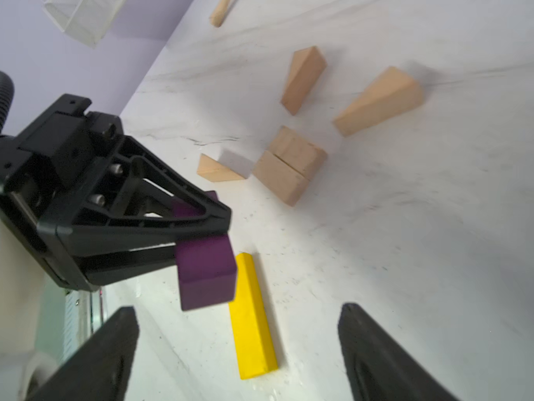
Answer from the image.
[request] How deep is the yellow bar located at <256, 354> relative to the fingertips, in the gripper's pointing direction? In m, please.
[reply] Around 0.065 metres.
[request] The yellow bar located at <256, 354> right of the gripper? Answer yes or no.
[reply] Yes.
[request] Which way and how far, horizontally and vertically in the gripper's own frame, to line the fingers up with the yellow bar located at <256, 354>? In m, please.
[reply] Right: 0.016 metres, down: 0.130 metres.
